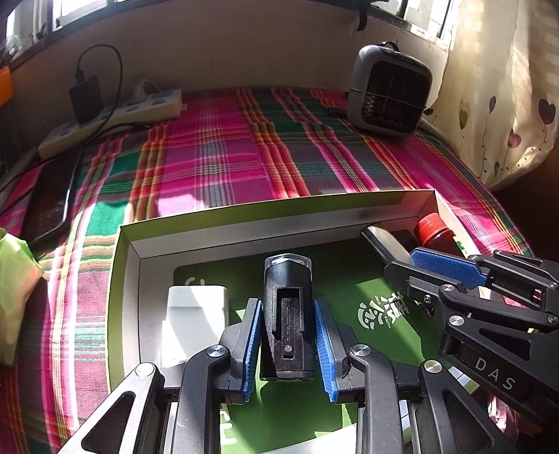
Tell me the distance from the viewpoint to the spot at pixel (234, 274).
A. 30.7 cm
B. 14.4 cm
B
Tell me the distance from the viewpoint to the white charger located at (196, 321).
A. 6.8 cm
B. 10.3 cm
B
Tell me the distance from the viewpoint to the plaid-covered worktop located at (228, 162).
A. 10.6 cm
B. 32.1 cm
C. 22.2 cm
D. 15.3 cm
C
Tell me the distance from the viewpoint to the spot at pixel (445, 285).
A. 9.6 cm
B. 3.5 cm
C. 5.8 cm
A
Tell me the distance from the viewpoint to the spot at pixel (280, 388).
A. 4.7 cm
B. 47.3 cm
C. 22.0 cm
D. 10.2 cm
D
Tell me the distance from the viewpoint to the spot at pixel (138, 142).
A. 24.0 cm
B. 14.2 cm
A
